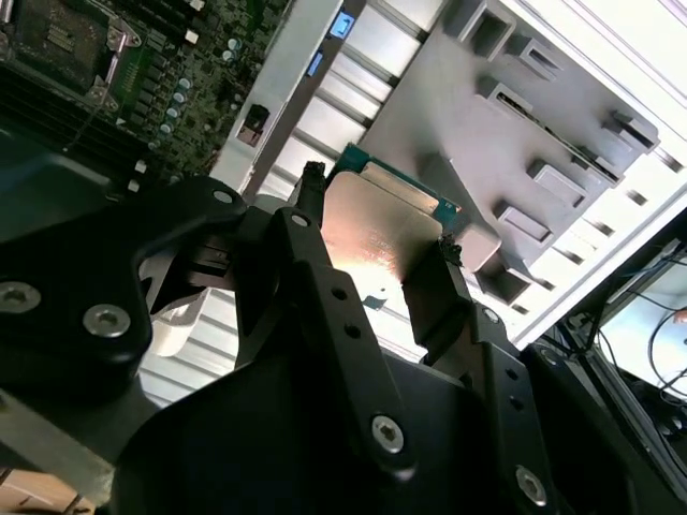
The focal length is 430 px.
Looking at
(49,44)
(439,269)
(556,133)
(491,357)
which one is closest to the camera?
(491,357)

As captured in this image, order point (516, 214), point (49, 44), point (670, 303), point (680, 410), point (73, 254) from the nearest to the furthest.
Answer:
point (73, 254) < point (49, 44) < point (516, 214) < point (670, 303) < point (680, 410)

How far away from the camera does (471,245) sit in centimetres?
26.2

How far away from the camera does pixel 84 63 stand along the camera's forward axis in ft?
1.057

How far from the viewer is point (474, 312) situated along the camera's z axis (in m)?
0.117

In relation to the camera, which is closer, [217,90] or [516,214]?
[217,90]

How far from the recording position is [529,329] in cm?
49.0

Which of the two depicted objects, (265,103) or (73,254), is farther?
(265,103)

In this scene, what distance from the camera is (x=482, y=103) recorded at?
353 mm

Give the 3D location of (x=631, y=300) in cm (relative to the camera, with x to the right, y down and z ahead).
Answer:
(92.5, 14.5, 134.4)

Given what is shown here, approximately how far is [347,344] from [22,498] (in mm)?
1126

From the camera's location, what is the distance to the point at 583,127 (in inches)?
14.24

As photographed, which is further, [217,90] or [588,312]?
[588,312]

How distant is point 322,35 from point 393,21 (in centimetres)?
17.8

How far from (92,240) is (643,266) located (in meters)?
1.410

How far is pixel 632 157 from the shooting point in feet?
1.233

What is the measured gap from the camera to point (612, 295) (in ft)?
4.012

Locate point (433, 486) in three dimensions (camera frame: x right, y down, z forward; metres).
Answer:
(0.014, 0.035, 0.064)

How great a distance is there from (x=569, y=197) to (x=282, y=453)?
0.399 meters

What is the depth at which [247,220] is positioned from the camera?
4.29 inches

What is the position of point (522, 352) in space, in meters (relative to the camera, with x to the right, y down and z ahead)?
(0.047, 0.025, 0.110)

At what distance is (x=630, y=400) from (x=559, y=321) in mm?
280

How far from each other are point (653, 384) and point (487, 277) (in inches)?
61.44
